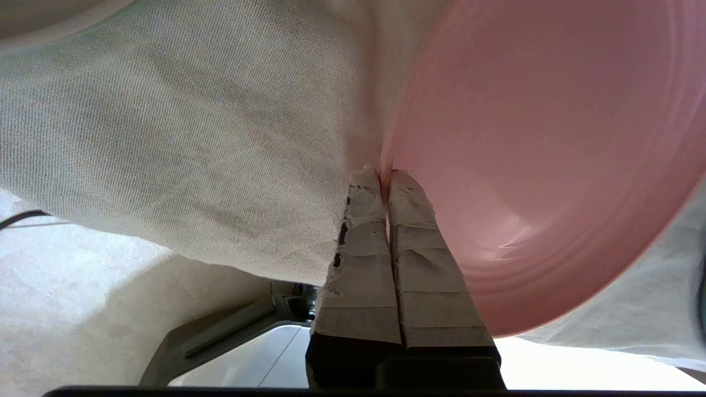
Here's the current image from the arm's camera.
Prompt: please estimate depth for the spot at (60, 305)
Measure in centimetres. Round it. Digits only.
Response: 55

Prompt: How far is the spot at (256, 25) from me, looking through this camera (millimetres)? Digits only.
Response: 116

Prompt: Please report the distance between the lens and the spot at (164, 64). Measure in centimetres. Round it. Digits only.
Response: 11

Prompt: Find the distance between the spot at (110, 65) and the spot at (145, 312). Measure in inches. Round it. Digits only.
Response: 24

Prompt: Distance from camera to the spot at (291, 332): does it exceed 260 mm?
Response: yes

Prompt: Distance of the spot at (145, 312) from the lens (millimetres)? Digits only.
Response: 602

